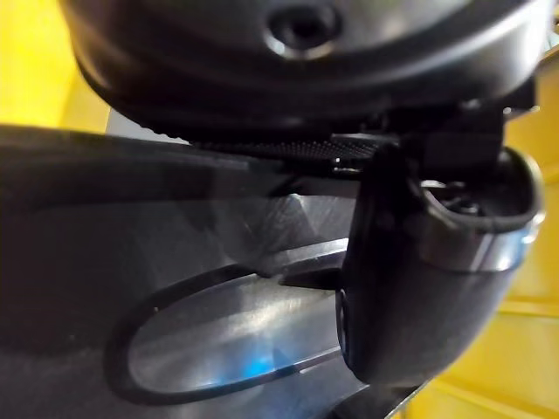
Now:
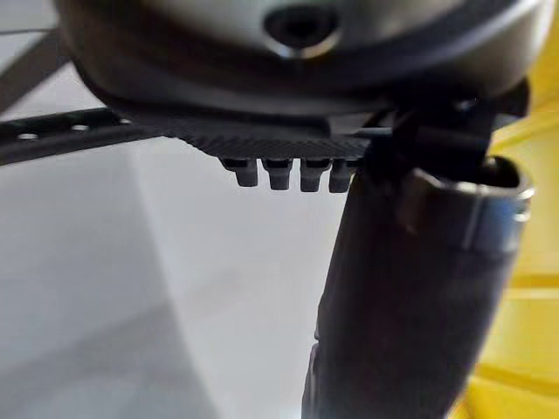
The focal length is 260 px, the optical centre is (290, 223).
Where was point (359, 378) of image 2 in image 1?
on the gripper
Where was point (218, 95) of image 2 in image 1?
on the gripper
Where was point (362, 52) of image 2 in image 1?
on the gripper
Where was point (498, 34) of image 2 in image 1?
on the gripper
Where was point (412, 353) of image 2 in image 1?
on the gripper
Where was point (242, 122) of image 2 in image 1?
on the gripper
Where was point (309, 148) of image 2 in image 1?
on the gripper
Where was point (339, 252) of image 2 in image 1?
on the gripper
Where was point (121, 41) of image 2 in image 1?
on the gripper
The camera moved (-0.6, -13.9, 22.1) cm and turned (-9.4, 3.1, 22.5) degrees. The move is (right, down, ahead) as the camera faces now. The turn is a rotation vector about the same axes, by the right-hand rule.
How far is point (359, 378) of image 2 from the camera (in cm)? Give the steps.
Match in image 1: it moves with the camera, so can't triangulate
Depth: about 6.1 cm
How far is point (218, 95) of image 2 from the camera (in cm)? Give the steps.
Match in image 1: it moves with the camera, so can't triangulate
Depth: about 4.3 cm
